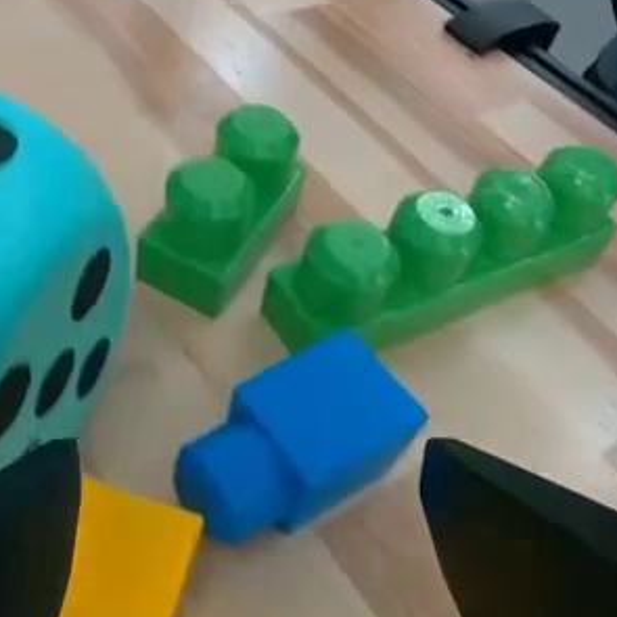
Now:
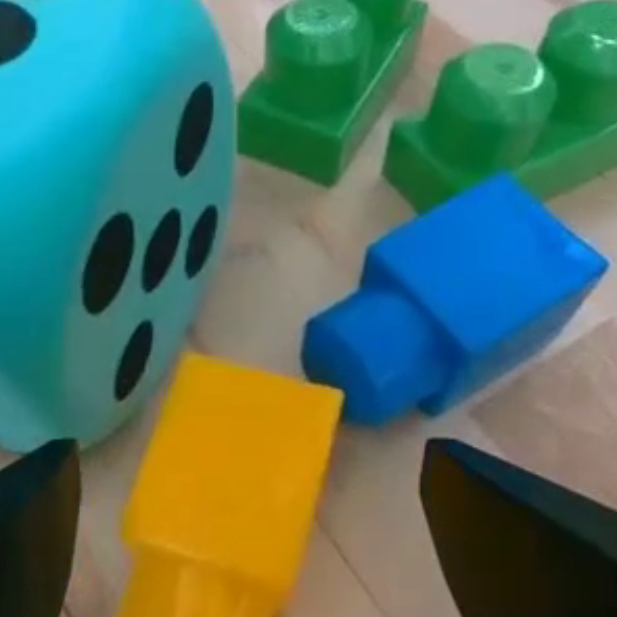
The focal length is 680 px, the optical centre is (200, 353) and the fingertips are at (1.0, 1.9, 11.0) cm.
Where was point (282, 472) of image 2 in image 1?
[144, 588]
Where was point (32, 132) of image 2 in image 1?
out of view
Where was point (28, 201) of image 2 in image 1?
out of view
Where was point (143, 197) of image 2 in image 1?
[40, 344]
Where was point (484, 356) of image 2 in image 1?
[325, 487]
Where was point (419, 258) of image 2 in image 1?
[275, 403]
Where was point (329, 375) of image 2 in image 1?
[195, 497]
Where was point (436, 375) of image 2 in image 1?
[284, 502]
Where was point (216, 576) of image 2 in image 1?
out of view
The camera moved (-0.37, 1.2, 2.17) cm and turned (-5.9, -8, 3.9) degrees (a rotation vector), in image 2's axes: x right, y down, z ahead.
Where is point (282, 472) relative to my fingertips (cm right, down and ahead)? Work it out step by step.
Same point in image 1: (144, 588)
Lens distortion: small
Without the rotation = (144, 588) rotated by (5.9, 8, -3.9) degrees = (253, 512)
Parallax in y = 512 − 472 = 40 px
Pixels from centre = 512 − 353 = 159 px
Depth = (focal length × move down − pixels from centre × move ahead) ÷ parallax = (680 × 1.2 − 159 × 2.17) ÷ 40 = (816 − 345.03) ÷ 40 = 470.97 ÷ 40 = 11.8 cm
Right of the camera = (x − centre x) × depth ÷ focal length = (282 − 200) × 11.8 ÷ 680 = 1.4 cm
Down from the camera = (y − centre y) × depth ÷ focal length = (472 − 353) × 11.8 ÷ 680 = 2.1 cm
Offset = (right, down, depth) − fingertips = (1.4, 2.1, 11.8) − (1.0, 1.9, 11.0) = (0.4, 0.2, 0.8) cm
Between the fingers? maybe
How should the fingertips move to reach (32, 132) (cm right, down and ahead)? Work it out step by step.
Same point in image 1: out of view, so can't triangulate
Depth ≈ 9.2 cm
Right of the camera = (x − centre x) × depth ÷ focal length = (32 − 200) × 9.2 ÷ 680 = -2.3 cm
Down from the camera = (y − centre y) × depth ÷ focal length = (132 − 353) × 9.2 ÷ 680 = -3.0 cm
Offset = (right, down, depth) − fingertips = (-2.3, -3.0, 9.2) − (1.0, 1.9, 11.0) = (-3.3, -4.9, -1.8) cm
Between the fingers? no
